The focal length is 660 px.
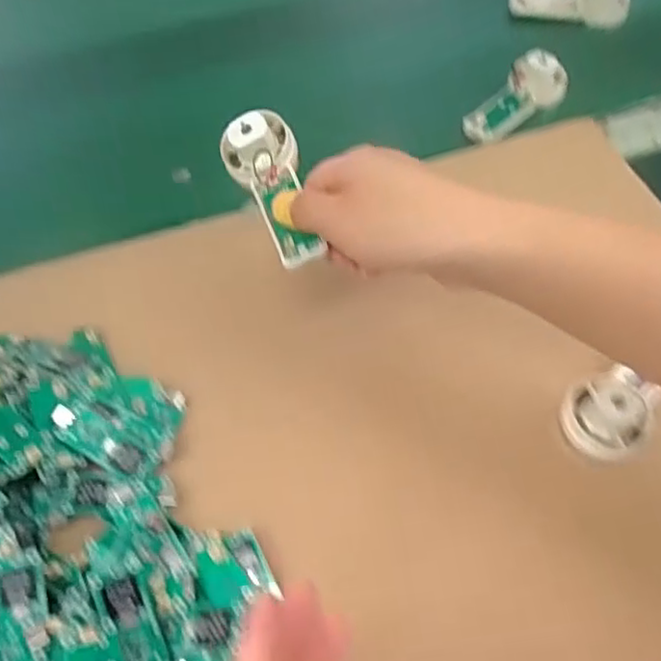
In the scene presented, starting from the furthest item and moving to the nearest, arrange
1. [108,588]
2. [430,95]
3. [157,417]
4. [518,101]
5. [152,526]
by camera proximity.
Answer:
[430,95]
[518,101]
[157,417]
[152,526]
[108,588]

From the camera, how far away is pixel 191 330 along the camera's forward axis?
0.38 metres

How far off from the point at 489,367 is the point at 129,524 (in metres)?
0.20

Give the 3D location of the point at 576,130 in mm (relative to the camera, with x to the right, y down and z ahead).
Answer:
(167, -136, 449)

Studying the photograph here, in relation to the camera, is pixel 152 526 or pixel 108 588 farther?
pixel 152 526

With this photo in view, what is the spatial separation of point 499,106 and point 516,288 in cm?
24.1

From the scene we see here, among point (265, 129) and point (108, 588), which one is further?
point (265, 129)

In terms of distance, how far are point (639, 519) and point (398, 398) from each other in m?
0.13

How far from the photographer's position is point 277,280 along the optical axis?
40.8cm

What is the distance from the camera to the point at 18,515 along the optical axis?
302 mm

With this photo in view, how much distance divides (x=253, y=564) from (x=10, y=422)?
0.436 ft

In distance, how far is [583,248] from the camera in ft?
0.87

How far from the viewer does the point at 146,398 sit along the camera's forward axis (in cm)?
33.9

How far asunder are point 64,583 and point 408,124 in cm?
100.2

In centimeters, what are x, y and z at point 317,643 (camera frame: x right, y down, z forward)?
(-0.4, 10.3, 21.7)

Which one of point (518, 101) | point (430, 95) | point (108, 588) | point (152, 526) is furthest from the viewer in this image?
point (430, 95)

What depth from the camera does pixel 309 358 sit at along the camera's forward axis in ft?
1.24

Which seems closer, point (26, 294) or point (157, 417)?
point (157, 417)

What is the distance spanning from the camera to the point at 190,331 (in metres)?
0.38

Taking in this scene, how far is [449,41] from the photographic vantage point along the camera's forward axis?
111.2 centimetres

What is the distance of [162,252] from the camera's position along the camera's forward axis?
0.43 metres

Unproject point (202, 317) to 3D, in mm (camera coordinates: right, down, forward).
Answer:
(-76, -8, 391)

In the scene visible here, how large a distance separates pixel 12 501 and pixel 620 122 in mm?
453
